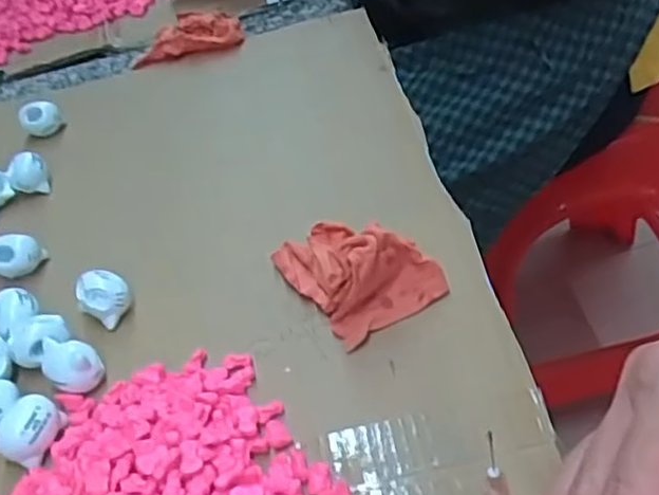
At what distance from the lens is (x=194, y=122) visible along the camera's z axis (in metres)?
0.465

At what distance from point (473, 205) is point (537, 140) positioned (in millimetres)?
87

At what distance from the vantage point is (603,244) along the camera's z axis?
1230 millimetres

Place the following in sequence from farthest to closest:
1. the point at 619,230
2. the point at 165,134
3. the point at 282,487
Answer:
the point at 619,230 → the point at 165,134 → the point at 282,487

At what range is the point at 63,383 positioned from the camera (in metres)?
0.306

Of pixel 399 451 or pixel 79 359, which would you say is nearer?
pixel 399 451

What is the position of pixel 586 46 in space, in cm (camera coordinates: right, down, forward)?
(21.9, -17.2, 62.7)

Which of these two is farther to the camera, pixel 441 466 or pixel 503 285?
pixel 503 285

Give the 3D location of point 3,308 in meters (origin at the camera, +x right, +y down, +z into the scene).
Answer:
(-0.148, 0.028, 0.338)

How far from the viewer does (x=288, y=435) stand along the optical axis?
0.281 m

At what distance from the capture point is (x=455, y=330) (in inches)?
12.16

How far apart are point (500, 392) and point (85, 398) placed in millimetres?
169

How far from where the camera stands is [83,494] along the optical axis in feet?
0.858

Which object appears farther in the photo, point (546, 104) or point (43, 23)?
point (546, 104)

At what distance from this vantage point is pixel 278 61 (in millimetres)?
489

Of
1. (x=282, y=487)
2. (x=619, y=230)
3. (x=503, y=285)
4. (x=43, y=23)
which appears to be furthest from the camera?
(x=619, y=230)

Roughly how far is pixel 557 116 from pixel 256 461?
48.4 cm

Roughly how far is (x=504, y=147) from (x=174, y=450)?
0.475 meters

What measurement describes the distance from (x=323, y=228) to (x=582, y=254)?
1.011m

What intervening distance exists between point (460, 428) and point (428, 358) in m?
0.035

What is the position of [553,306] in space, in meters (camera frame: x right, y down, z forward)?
(0.387, 0.101, 1.268)

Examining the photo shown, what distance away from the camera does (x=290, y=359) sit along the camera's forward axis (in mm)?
310

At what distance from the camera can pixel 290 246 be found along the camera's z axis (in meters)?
0.345
